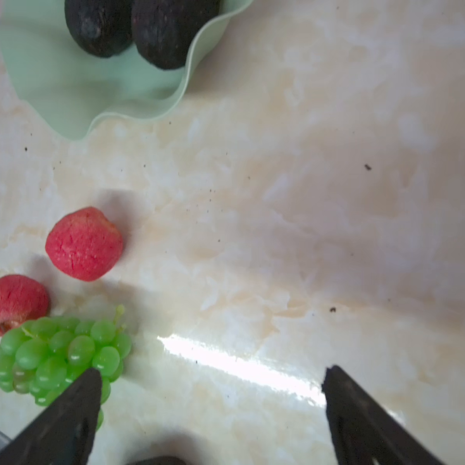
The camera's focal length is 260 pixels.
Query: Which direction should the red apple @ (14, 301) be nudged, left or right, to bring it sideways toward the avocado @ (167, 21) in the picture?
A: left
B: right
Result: B
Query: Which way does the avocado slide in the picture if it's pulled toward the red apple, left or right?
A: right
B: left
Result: B
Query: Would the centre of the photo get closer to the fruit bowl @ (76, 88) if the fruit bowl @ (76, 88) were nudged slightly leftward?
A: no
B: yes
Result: A
